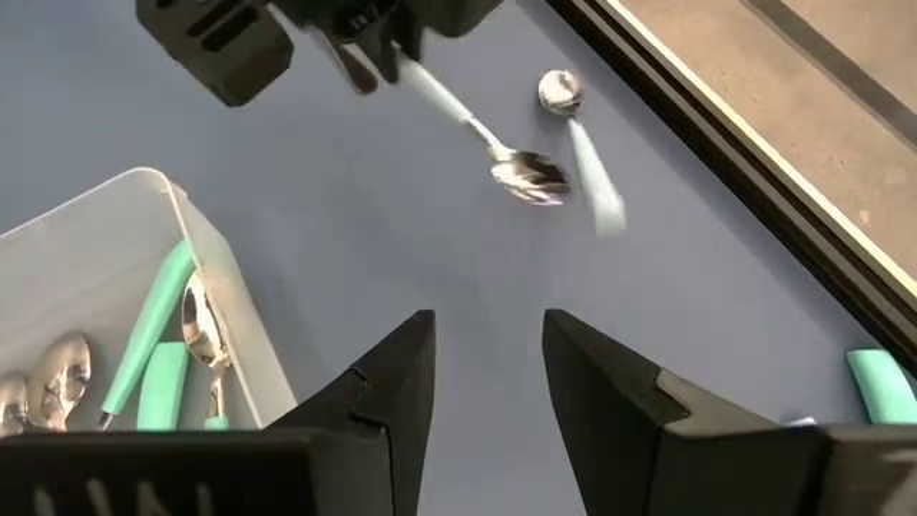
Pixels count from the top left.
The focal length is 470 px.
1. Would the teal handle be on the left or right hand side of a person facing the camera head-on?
left
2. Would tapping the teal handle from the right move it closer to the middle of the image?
yes
